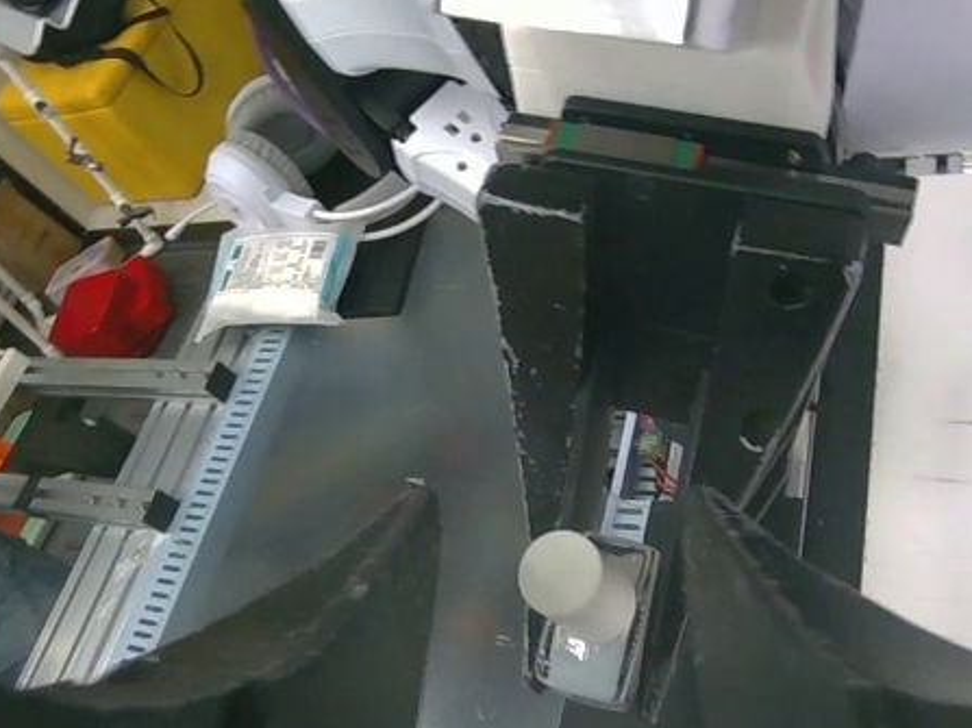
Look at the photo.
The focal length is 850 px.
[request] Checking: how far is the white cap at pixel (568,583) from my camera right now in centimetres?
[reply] 15.7 centimeters
